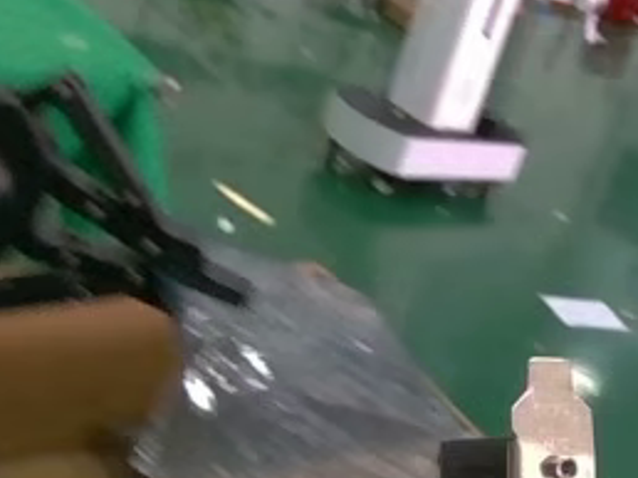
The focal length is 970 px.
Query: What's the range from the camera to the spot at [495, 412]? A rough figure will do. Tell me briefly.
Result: I'd say 2.4 m.
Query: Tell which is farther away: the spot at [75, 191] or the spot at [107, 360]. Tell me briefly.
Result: Farther: the spot at [107, 360]
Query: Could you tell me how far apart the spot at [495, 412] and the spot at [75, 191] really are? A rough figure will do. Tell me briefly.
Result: My estimate is 2.1 m.
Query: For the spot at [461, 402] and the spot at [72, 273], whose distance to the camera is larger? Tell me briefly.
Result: The spot at [461, 402], it's more distant.
